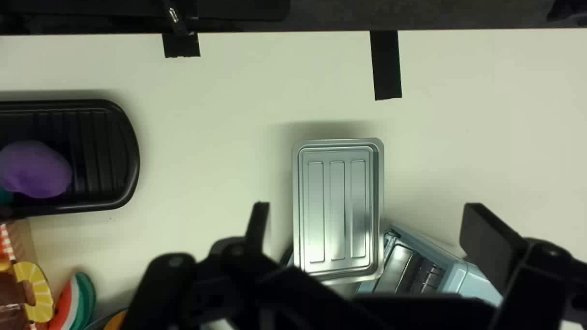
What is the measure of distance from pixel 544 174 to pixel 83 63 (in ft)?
2.687

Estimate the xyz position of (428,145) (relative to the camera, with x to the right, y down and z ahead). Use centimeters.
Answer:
(23.8, -3.4, 62.5)

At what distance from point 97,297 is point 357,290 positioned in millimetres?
415

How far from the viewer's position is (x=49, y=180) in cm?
45.5

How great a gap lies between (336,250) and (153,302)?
49.2 cm

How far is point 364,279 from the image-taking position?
560 mm

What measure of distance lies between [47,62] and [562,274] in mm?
589

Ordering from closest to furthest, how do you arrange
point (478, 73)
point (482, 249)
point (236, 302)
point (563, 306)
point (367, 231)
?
point (563, 306), point (236, 302), point (482, 249), point (367, 231), point (478, 73)

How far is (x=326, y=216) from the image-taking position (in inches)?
21.70

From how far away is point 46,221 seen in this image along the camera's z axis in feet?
1.669

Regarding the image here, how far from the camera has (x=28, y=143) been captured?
0.456m

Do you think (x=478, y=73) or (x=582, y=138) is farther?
(x=582, y=138)

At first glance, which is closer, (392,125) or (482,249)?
(482,249)

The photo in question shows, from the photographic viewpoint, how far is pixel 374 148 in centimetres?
55.1

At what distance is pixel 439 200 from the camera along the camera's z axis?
0.645 meters

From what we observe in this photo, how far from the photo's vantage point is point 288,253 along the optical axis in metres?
0.581

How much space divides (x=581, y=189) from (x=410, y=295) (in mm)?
825

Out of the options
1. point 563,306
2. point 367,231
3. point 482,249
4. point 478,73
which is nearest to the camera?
point 563,306

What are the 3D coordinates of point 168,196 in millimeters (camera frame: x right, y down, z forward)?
(-191, 49, 541)

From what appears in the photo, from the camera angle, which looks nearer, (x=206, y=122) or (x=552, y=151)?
(x=206, y=122)

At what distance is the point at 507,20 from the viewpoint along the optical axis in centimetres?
146.7

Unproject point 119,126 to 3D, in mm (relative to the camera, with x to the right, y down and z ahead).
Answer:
(-246, -54, 504)

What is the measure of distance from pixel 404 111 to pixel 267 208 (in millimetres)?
515
